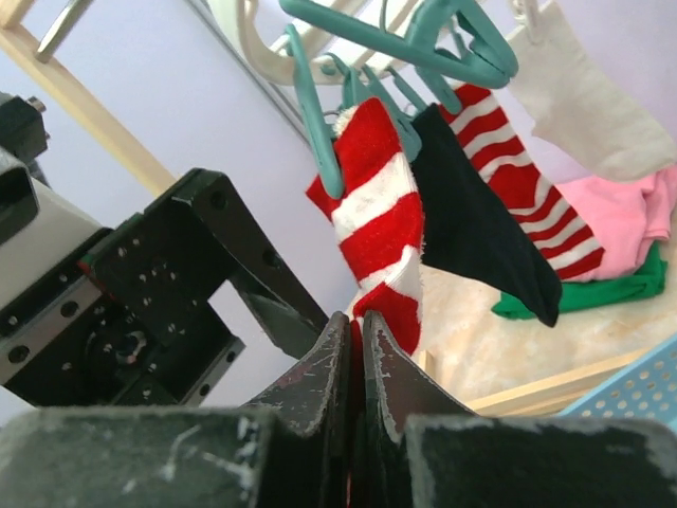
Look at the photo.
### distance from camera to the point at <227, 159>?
89.7 cm.

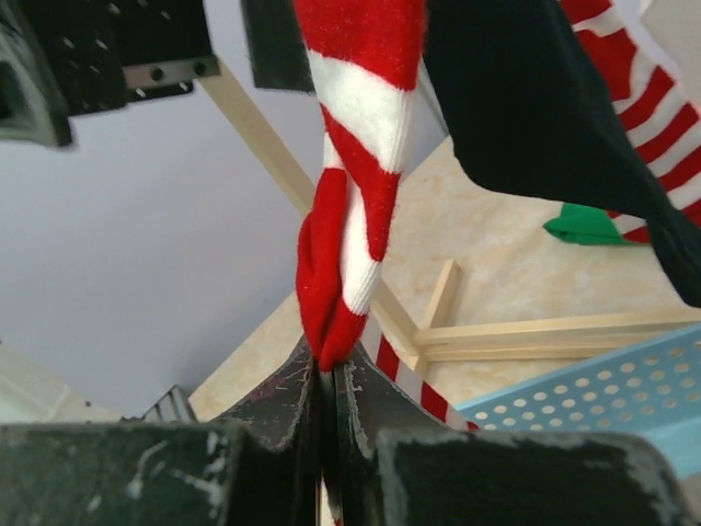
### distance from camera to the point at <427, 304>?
59.7 cm.

